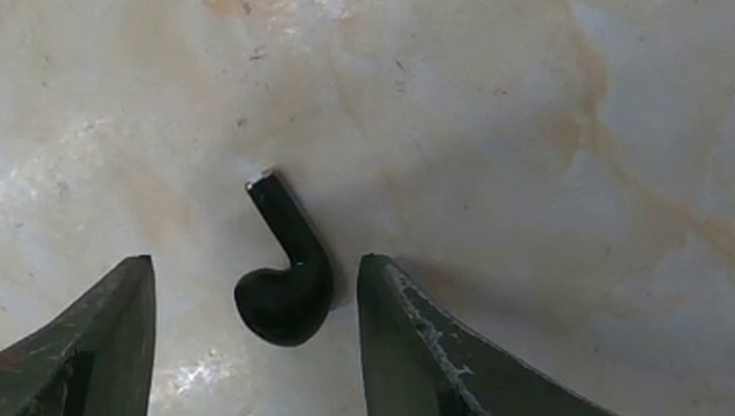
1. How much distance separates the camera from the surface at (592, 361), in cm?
14.4cm.
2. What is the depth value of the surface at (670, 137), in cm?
12.8cm.
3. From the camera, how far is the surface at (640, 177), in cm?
13.2cm.
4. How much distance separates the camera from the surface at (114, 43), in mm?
157mm.
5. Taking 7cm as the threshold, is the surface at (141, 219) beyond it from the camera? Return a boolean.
True
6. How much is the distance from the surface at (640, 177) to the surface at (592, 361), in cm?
3.3cm.
